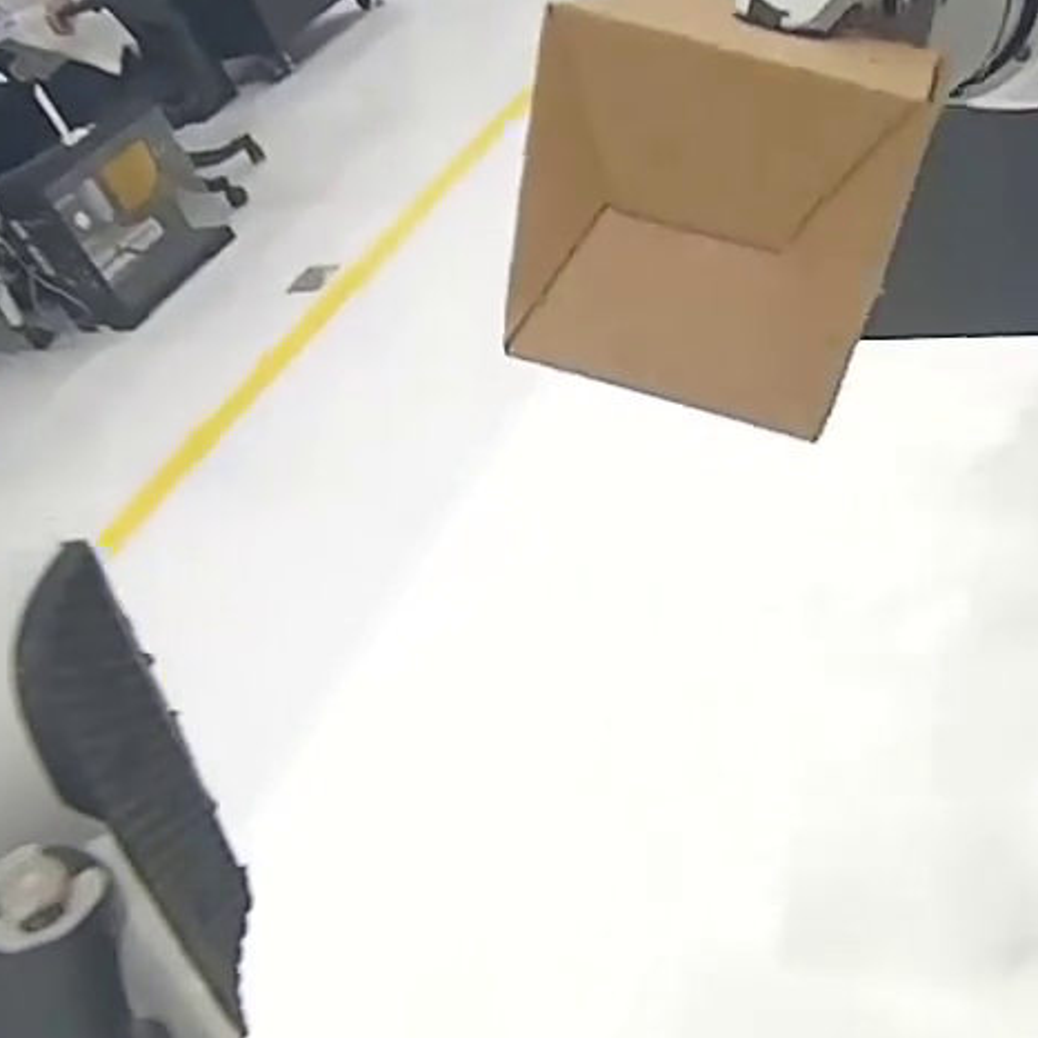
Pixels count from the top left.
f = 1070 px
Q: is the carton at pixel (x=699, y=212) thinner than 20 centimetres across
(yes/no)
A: Yes
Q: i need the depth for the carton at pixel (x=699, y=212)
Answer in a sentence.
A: The carton at pixel (x=699, y=212) sits 23.4 centimetres from the camera.
